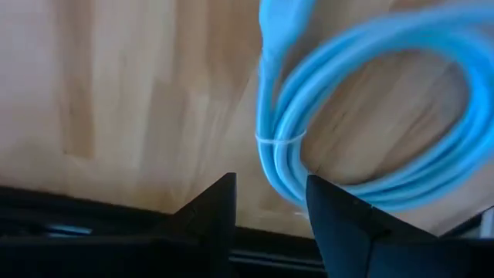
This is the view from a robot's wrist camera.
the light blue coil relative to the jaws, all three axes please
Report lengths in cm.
7.1 to the right; 6.4 up; 2.3 forward
